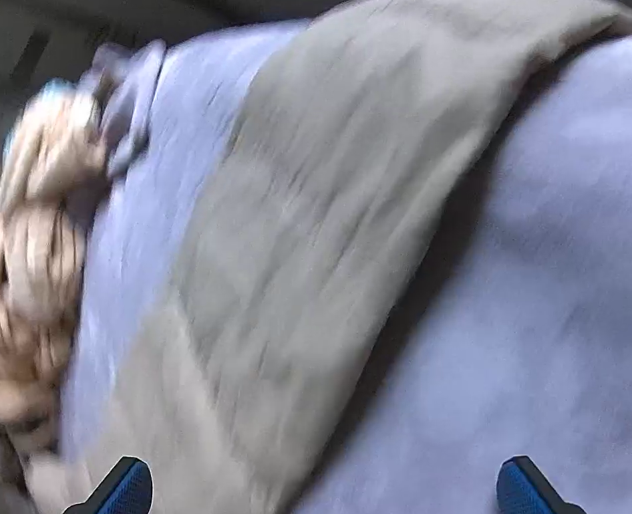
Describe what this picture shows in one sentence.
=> A long strip of grey-green cloth lies across a pale bluish-purple fabric surface, with bunched cream and beige cloth on the left and two blue gripper tips at the bottom edge.
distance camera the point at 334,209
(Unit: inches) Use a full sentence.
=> Looking through the camera, the point at 334,209 is about 5.4 in away.
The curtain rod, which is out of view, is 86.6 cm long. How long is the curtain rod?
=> 86.6 cm
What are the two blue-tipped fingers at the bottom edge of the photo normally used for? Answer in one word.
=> Gripping
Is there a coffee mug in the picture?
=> No, there is no coffee mug in view.
